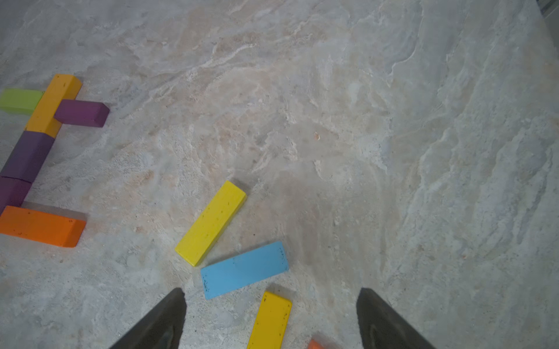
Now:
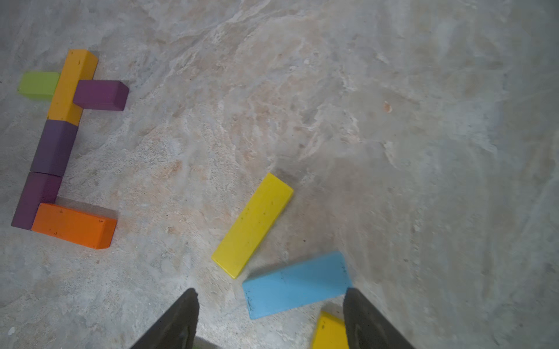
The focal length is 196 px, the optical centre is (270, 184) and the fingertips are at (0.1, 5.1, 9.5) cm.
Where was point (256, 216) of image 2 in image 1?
[215, 214]
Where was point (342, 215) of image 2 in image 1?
[283, 214]
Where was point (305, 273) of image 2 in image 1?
[253, 259]
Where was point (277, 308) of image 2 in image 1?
[228, 289]
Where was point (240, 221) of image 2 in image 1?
[201, 218]
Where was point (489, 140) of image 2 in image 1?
[382, 161]
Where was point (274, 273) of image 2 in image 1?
[228, 259]
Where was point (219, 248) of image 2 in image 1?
[182, 242]
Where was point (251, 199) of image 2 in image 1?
[212, 201]
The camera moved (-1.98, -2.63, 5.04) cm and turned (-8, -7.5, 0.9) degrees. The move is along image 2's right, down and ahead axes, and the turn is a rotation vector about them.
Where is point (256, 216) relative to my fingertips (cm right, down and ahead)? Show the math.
In image 1: (215, 214)
Lens distortion: small
Without the rotation = (215, 214) rotated by (8, 7.5, -0.9) degrees = (243, 187)
Parallax in y = 187 - 216 = -29 px
Pixels from centre = 187 - 184 = 3 px
Depth = (focal length * move down - pixels from centre * move ahead) / parallax = (196 * (-2.63) - 3 * 5.04) / (-29) = (-515.48 - 15.12) / (-29) = -530.6 / (-29) = 18.3 cm
Right of the camera: about -1.3 cm
Down from the camera: about 2.8 cm
Offset = (right, down, depth) - fingertips = (-1.3, 2.8, 18.3) - (0.1, 5.1, 9.5) = (-1.4, -2.3, 8.8) cm
Would closing now pinch that exact spot? no
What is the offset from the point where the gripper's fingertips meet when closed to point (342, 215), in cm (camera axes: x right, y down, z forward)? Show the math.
In image 1: (283, 214)
Lens distortion: small
Without the rotation = (283, 214) rotated by (8, 7.5, -0.9) degrees = (309, 186)
Parallax in x = 309 - 342 = -33 px
Pixels from centre = 309 - 270 = 39 px
Depth = (focal length * move right - pixels from centre * move ahead) / parallax = (196 * (-1.98) - 39 * 5.04) / (-33) = (-388.08 - 196.56) / (-33) = -584.64 / (-33) = 17.7 cm
Right of the camera: about 6.5 cm
Down from the camera: about 2.6 cm
Offset = (right, down, depth) - fingertips = (6.5, 2.6, 17.7) - (0.1, 5.1, 9.5) = (6.4, -2.5, 8.2) cm
Would closing now pinch that exact spot? no
